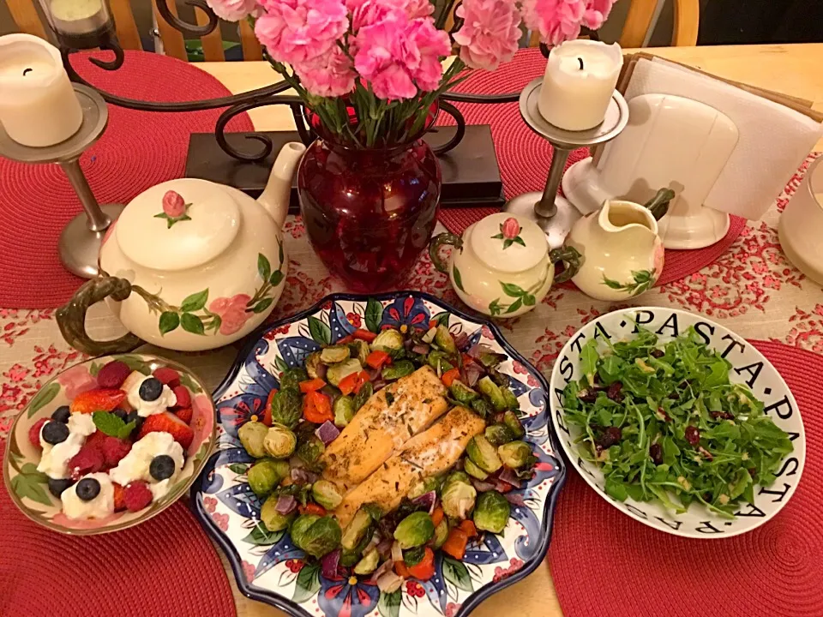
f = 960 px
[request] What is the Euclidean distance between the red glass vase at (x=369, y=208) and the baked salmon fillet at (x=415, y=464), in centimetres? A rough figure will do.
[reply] about 23 centimetres
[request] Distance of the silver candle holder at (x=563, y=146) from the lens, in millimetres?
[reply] about 916 millimetres
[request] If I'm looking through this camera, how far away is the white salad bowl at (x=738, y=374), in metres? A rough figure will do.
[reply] about 0.91 metres
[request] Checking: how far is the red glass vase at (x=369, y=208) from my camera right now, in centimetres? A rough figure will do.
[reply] about 87 centimetres
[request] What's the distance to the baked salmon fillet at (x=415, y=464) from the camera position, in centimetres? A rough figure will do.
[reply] about 84 centimetres
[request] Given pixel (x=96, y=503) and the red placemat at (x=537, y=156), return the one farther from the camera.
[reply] the red placemat at (x=537, y=156)
